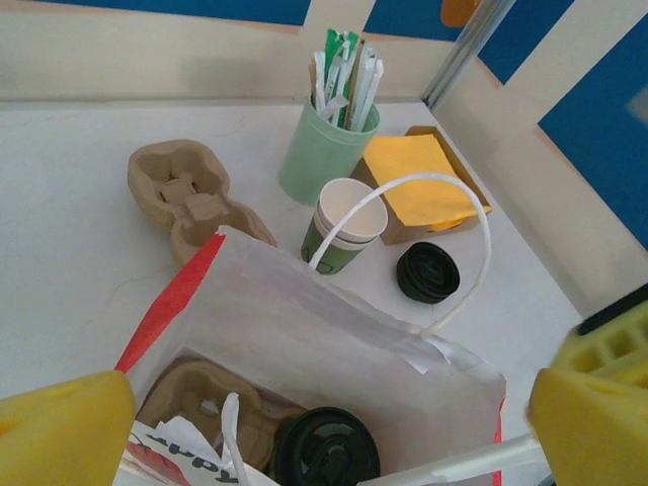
Of the two, the spot at pixel column 605, row 455 and the spot at pixel column 97, row 135, the one nearest the camera is the spot at pixel column 605, row 455.
In the real scene, the spot at pixel column 97, row 135 and the spot at pixel column 320, row 134 are separated by 32 cm, point to point.
Measured point to point, the spot at pixel column 500, row 330 and the spot at pixel column 35, row 347 are 61 cm apart.
The camera's distance to the spot at pixel column 320, row 134 comes out to 52 cm.
Looking through the camera, the spot at pixel column 500, row 330 is about 62 cm away.
The distance separating the spot at pixel column 536, row 354 and the spot at pixel column 605, row 455 is roughly 63 cm.
